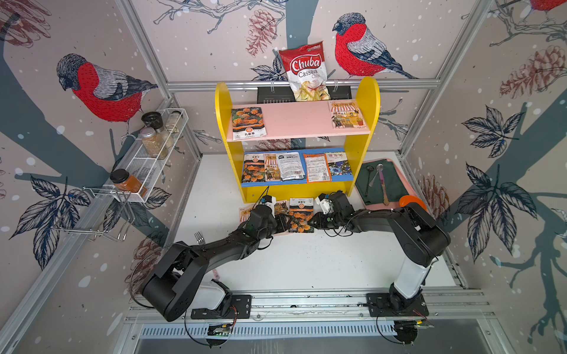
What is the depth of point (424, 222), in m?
0.519
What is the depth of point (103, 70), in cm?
66.9
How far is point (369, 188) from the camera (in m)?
1.062
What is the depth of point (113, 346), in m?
0.689
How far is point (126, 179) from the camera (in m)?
0.610
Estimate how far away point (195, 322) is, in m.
0.725
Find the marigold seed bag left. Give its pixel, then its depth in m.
(248, 122), 0.772 m
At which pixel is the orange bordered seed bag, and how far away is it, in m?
(316, 165), 0.981 m
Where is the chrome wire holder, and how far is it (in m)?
(109, 213), 0.683 m
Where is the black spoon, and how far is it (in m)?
(370, 168), 1.142 m
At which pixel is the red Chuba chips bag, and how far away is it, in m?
(305, 66), 0.834 m
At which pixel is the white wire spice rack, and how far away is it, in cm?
(137, 182), 65.4 cm
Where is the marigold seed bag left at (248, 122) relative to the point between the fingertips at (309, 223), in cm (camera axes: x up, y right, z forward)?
40.6, -23.5, -16.9
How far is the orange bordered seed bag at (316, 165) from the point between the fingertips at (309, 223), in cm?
26.0
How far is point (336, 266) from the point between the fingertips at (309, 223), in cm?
19.8
